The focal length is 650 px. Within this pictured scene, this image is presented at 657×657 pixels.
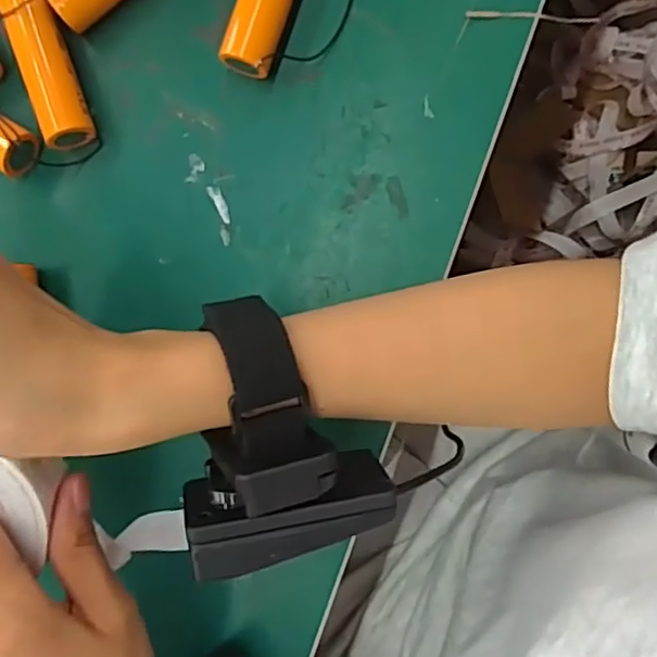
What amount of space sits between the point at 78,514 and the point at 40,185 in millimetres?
152

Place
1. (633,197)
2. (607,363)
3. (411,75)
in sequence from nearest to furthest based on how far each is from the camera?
(607,363), (411,75), (633,197)

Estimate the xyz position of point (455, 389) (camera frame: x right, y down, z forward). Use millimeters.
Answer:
(44, 21, 227)

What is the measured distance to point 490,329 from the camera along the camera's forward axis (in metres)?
0.226

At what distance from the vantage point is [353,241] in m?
0.284

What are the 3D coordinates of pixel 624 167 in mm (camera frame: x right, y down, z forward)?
(353, -192, 776)

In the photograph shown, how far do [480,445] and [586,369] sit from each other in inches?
8.99

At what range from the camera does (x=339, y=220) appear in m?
0.285

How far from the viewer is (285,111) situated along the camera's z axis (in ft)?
0.948

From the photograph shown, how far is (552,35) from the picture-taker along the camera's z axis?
77.6 centimetres

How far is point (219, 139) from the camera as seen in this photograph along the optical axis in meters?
0.292

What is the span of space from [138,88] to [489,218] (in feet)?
1.708

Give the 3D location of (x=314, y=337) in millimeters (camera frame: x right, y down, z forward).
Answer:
(-5, 3, 217)

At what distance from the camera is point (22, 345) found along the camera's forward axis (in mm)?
191

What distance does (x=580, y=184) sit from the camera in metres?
0.778

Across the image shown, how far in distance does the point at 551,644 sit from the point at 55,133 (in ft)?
0.909

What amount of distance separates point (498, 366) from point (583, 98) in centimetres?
65.7

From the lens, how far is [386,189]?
0.930 ft

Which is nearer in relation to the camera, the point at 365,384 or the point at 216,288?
the point at 365,384

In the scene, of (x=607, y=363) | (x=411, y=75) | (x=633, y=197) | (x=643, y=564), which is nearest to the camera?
(x=643, y=564)

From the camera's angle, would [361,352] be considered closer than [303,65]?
Yes
